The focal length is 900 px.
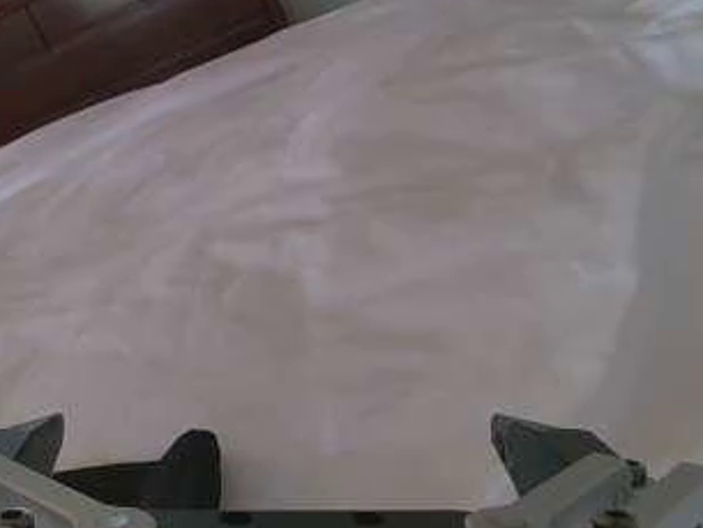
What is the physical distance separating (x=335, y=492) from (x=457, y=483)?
5.6cm

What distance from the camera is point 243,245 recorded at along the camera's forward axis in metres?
0.627

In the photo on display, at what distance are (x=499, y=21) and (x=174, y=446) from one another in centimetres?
56.7

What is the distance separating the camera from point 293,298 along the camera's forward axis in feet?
1.753

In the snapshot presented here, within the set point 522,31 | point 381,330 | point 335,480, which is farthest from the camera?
point 522,31

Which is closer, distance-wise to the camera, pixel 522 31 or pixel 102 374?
pixel 102 374

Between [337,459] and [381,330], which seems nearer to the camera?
[337,459]

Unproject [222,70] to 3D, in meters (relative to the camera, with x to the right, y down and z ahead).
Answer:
(-0.190, -0.284, 1.303)

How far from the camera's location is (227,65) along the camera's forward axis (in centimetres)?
131.8

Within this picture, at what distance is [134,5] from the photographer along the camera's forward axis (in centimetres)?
280.0

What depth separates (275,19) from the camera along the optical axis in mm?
2855

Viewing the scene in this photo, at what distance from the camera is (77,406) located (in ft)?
1.690

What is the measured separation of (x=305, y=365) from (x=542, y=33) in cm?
42.1

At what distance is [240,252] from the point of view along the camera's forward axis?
61.5 cm

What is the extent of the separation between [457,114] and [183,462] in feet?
1.214

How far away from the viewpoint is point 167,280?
62.8 cm

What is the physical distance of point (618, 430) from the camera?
13.70 inches

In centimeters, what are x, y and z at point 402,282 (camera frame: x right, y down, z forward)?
(2.6, 1.0, 50.5)

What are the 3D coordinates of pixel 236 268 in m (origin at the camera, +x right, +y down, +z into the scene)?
(-0.077, 0.003, 0.596)

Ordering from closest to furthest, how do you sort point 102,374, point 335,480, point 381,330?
1. point 335,480
2. point 381,330
3. point 102,374

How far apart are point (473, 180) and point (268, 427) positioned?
221mm

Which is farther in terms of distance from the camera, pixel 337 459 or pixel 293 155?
pixel 293 155

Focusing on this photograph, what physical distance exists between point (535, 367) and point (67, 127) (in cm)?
109.4
